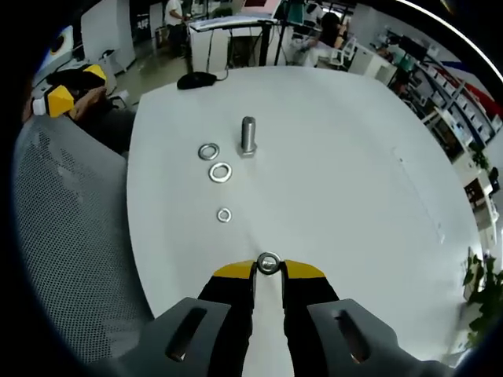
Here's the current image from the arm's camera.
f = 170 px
The breadth of the small silver washer at (221, 180) is about 35 millimeters.
